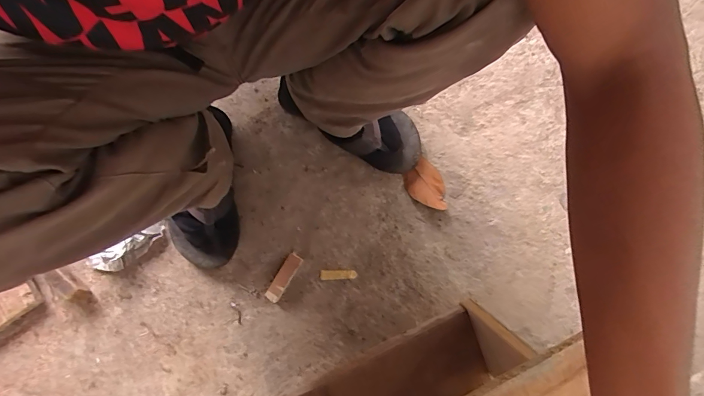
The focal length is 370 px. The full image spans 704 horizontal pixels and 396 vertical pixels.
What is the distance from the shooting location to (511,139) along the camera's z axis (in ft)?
2.184

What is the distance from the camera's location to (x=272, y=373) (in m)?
0.565

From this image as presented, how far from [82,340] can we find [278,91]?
1.682 ft

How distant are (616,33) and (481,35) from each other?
83 mm

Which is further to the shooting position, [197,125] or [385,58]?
[197,125]

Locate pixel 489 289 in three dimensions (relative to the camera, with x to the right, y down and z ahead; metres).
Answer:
(0.222, 0.147, 0.598)

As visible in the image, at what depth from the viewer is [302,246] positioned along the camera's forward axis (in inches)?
24.24

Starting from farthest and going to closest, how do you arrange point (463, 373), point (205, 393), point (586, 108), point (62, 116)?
point (205, 393) → point (463, 373) → point (62, 116) → point (586, 108)

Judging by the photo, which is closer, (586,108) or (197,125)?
(586,108)

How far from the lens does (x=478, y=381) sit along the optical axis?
0.484 metres

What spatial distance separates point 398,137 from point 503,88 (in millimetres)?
227

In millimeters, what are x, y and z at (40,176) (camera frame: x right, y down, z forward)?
(-203, -14, 243)

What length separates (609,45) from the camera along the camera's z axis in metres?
0.204

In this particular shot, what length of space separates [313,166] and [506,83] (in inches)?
15.22

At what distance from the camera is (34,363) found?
56.5cm

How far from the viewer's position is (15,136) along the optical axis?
233mm

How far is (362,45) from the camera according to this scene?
331 mm

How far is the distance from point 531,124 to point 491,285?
295 mm

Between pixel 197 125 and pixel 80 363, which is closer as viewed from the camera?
pixel 197 125

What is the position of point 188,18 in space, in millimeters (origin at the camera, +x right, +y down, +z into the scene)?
(-117, -129, 267)

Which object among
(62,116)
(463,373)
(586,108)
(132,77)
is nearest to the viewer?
(586,108)

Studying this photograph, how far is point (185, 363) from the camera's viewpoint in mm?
570

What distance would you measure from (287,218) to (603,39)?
0.504 m
